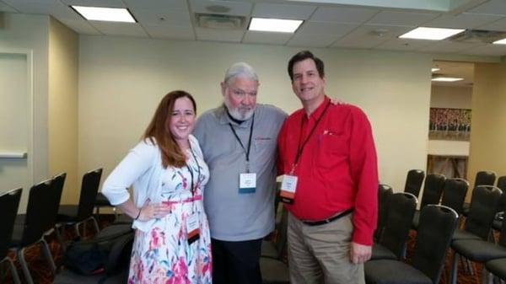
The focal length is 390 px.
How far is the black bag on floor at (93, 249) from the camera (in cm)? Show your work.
Endpoints: (63, 265), (133, 234)
Real span ≈ 43.0 cm
Span in the image = √((133 − 63)² + (265 − 234)²) = 77 px
Distance from the camera = focal length × real span / span in the image = 390 × 43.0 / 77 = 217.8 cm
